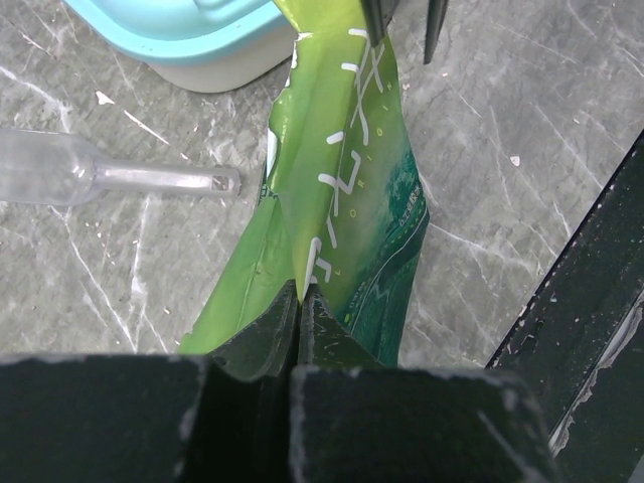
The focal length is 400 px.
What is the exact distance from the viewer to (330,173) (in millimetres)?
146

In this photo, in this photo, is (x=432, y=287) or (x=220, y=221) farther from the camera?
(x=220, y=221)

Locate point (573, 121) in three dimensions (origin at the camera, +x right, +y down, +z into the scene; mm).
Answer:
(224, -109, 345)

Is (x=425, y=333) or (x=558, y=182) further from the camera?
(x=558, y=182)

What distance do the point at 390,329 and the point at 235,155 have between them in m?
0.21

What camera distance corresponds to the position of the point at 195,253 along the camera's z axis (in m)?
0.34

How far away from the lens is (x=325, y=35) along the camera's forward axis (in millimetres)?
160

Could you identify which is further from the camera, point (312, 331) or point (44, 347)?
point (44, 347)

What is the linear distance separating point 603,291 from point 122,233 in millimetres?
402

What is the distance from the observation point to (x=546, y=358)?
300 millimetres

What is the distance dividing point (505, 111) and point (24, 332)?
0.46 meters

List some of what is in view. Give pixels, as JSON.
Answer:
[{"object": "clear plastic scoop", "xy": [96, 174]}]

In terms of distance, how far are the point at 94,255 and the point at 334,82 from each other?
28.3 centimetres

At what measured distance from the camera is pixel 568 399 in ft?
0.96

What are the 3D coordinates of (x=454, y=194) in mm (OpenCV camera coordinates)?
(114, -42, 335)

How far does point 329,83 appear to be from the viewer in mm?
154

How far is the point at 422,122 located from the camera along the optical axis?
352 millimetres

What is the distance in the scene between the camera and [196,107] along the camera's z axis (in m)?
0.37
